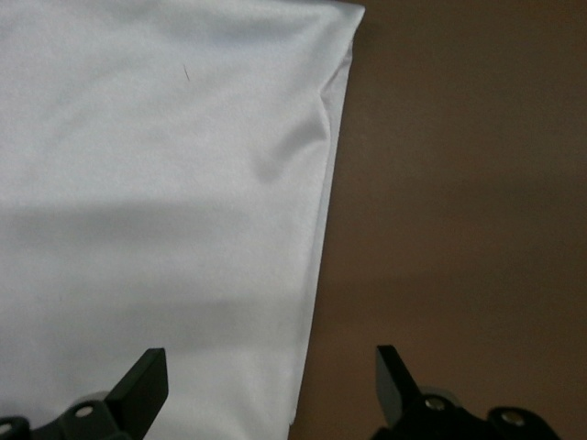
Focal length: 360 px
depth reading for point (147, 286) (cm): 25.0
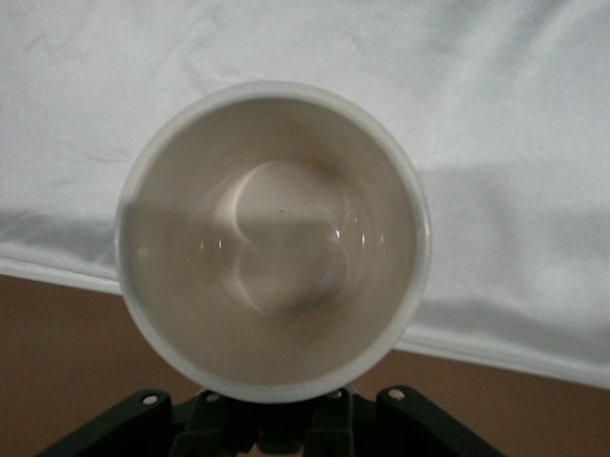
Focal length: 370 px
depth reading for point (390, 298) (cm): 13.4
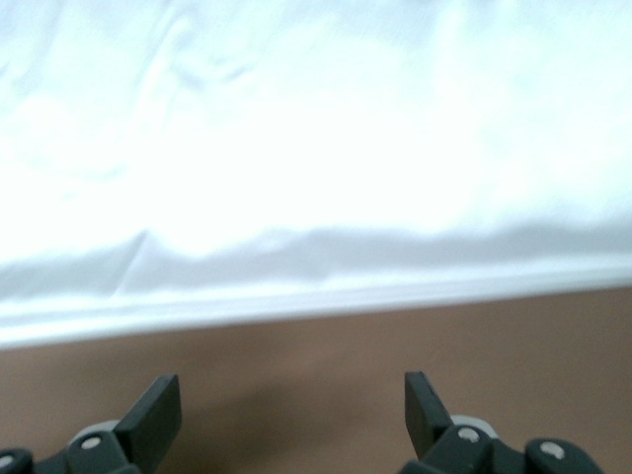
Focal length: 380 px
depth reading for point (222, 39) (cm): 27.1
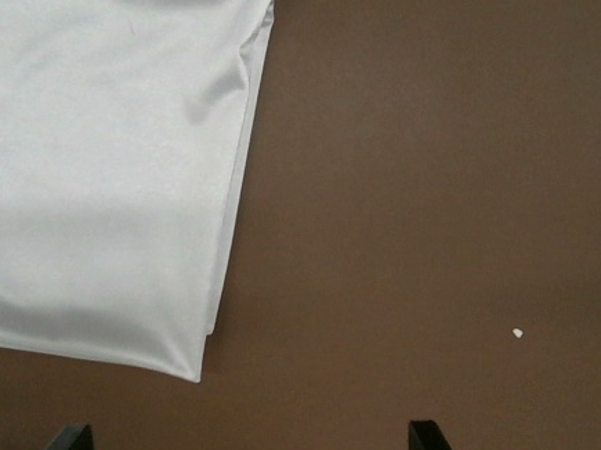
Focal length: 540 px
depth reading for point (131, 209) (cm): 45.7
